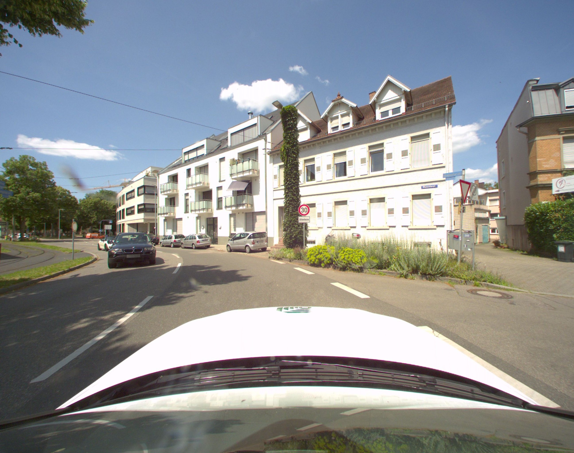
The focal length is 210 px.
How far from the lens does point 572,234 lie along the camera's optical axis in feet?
31.4

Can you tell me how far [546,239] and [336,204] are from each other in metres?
11.0

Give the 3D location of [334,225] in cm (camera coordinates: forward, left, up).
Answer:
(1609, -324, 0)

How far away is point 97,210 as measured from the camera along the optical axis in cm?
7723

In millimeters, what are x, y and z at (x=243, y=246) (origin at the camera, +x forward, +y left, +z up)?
(16169, 3605, -1566)

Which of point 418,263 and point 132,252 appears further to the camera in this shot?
point 132,252

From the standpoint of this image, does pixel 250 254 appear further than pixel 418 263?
Yes

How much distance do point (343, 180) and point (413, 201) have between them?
15.6ft

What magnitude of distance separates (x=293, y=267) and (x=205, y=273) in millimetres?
3468

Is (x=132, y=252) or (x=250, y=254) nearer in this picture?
(x=132, y=252)

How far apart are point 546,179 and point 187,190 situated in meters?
31.9

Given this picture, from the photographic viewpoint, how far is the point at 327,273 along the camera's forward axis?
25.2 feet

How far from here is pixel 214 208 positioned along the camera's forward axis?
24.2 m

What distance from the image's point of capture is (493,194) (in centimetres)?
4138

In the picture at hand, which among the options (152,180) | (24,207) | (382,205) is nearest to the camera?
(382,205)

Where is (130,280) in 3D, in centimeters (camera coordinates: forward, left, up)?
(695, 520, -177)

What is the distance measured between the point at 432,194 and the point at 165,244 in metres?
25.4

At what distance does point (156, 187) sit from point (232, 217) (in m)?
17.7

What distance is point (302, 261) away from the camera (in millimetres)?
10101

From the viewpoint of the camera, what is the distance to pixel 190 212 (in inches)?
1068

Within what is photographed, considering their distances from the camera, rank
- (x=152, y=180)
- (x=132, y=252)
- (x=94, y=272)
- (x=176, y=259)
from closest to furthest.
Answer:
(x=94, y=272), (x=132, y=252), (x=176, y=259), (x=152, y=180)

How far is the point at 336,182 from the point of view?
16.0m

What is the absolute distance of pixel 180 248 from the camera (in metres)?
23.0
